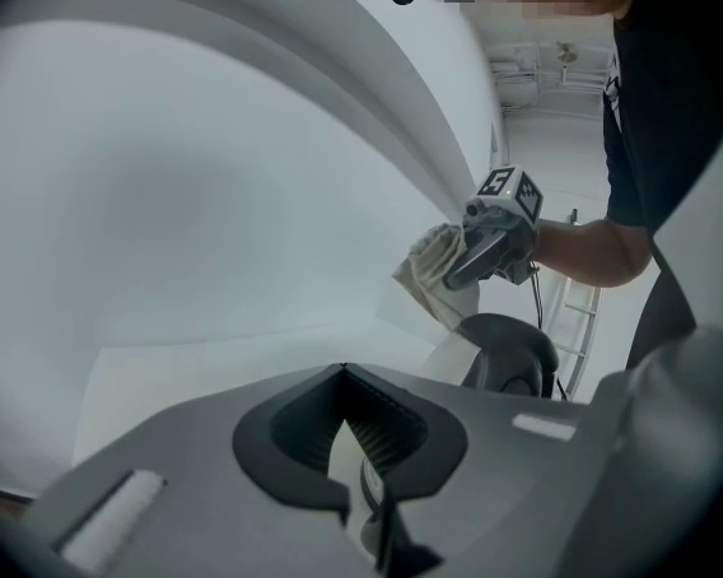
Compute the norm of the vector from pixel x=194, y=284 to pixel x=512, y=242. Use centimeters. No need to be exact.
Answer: approx. 50 centimeters
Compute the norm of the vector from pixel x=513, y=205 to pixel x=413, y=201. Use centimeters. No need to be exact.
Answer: approx. 61 centimeters
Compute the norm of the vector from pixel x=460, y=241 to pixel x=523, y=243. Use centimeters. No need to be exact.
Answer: approx. 10 centimeters
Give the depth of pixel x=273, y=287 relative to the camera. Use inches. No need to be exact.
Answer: approx. 16 inches
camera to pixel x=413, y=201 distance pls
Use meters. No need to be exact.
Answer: approx. 0.74 meters
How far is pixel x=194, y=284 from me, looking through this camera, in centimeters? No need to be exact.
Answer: approx. 28 centimeters
